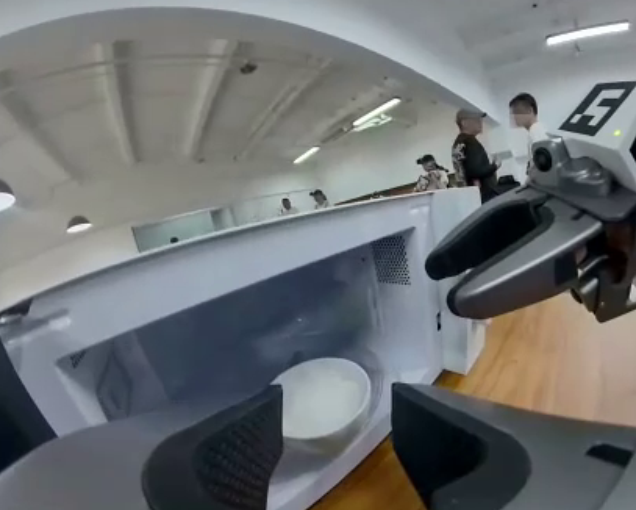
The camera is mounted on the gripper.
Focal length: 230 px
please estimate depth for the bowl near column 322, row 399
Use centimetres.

about 19.1 centimetres

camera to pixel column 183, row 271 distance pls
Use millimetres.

about 107 millimetres

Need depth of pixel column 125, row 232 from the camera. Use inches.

about 159.3 inches

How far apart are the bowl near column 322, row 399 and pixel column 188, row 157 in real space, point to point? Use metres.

about 5.669 metres

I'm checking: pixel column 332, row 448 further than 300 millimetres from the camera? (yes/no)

no

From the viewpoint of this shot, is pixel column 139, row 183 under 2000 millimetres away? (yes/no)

no

